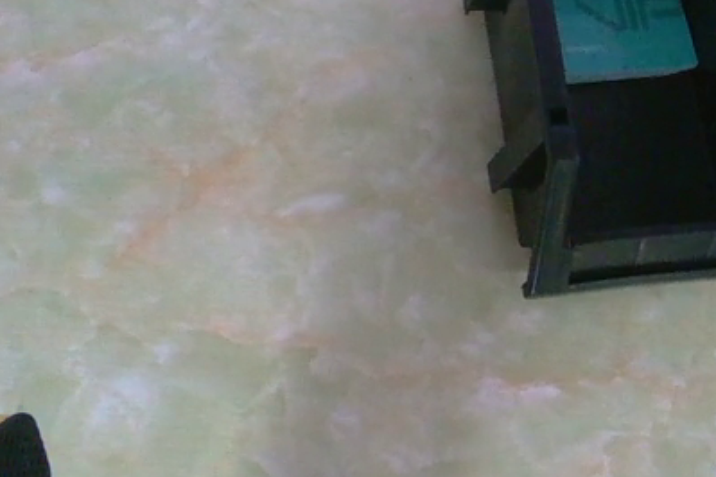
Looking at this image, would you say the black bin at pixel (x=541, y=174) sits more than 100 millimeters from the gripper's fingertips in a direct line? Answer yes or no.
yes

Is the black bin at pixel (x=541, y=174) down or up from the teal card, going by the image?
down

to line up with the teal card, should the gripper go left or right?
right

